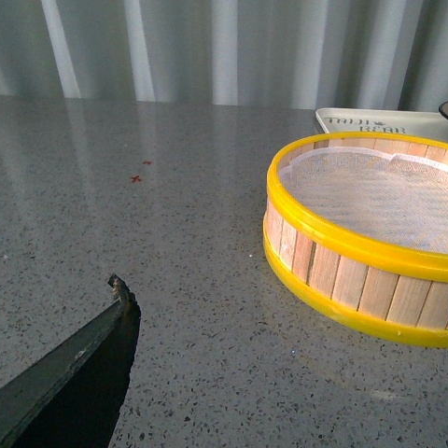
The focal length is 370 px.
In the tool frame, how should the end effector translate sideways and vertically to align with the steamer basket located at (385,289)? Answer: In the tool frame, pointing the fingers straight at the steamer basket located at (385,289) calls for a shift of 67 millimeters to the right and 71 millimeters down.
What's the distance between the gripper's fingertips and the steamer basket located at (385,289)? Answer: Around 136 millimeters to the steamer basket located at (385,289).
